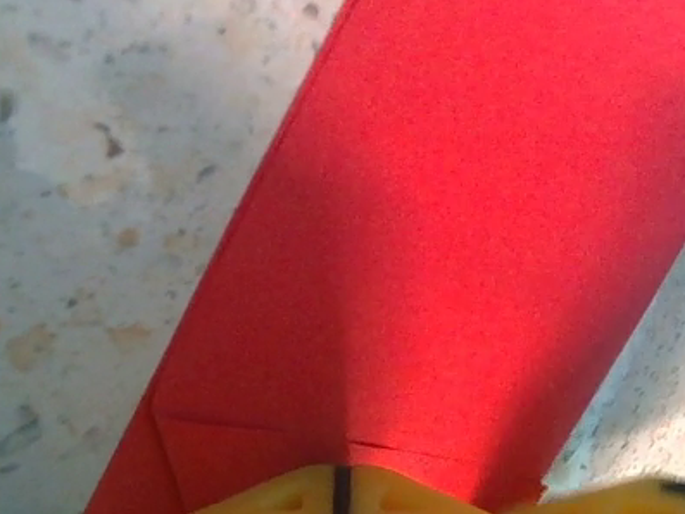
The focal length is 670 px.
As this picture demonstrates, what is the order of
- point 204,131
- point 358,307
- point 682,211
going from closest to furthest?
1. point 204,131
2. point 358,307
3. point 682,211

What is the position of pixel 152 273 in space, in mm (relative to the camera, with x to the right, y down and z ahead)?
(-18, 2, 63)

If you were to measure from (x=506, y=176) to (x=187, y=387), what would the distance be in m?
0.051

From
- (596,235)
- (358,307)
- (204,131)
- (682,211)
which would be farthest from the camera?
(682,211)

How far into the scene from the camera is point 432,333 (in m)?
0.095

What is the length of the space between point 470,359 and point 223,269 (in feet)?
0.163

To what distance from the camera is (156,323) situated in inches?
2.57

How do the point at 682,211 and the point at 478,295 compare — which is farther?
the point at 682,211

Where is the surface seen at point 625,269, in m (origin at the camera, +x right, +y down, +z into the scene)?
(0.054, 0.002, 0.129)

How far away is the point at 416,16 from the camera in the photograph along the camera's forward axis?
0.237 feet

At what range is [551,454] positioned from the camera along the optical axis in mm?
138

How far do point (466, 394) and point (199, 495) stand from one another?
47mm

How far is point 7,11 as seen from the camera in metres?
0.047

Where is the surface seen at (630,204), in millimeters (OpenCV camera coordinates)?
(51, -9, 120)

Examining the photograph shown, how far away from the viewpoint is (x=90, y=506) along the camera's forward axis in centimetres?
6.9

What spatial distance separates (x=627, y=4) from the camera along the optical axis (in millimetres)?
96

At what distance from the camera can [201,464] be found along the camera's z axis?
76 millimetres

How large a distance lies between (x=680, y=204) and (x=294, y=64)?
101 mm

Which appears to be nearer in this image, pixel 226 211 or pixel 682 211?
pixel 226 211

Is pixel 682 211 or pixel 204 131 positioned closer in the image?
pixel 204 131

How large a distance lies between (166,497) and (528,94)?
6.7 centimetres

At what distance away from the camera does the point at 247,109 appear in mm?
63
